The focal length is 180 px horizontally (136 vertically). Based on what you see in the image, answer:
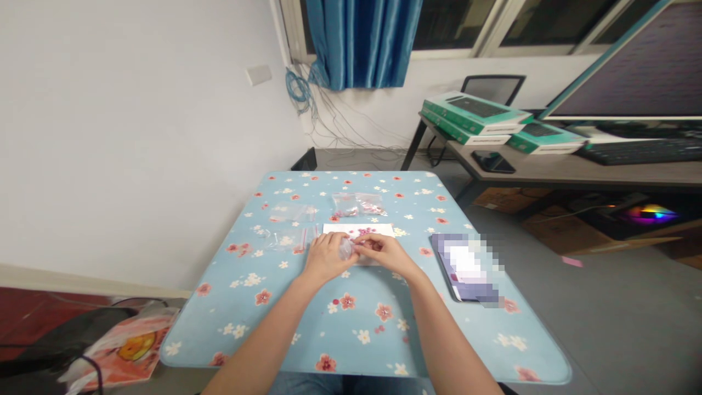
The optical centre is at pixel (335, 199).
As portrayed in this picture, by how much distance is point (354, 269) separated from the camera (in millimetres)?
357

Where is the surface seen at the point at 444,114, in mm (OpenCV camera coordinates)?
(489, -504, 783)

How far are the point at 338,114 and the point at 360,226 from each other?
185.6 centimetres

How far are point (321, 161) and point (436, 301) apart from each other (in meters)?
1.812

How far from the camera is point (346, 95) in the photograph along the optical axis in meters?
1.645

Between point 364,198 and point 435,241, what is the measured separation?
0.742 feet

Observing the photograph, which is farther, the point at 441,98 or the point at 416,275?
the point at 441,98

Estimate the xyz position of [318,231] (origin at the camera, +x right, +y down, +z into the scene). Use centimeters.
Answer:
(-4.1, 10.6, 42.5)

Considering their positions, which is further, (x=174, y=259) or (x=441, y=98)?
(x=441, y=98)

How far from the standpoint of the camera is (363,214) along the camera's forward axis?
1.510 ft

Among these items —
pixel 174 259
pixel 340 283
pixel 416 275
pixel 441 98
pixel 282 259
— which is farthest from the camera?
pixel 441 98

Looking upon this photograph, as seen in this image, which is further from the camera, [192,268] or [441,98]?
[441,98]

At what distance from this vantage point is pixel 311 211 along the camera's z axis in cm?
48.0

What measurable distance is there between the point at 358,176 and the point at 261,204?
0.336m

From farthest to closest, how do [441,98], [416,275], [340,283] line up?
1. [441,98]
2. [340,283]
3. [416,275]

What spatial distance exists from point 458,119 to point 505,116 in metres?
0.142

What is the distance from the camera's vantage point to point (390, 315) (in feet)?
0.968

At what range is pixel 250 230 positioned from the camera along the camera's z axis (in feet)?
1.436

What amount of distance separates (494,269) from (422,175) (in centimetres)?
38.8

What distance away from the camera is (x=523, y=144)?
59.3 centimetres

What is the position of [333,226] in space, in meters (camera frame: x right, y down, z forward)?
(-0.005, 0.094, 0.438)

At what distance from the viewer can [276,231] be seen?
43.3 centimetres

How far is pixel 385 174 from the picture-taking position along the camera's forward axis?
2.010ft
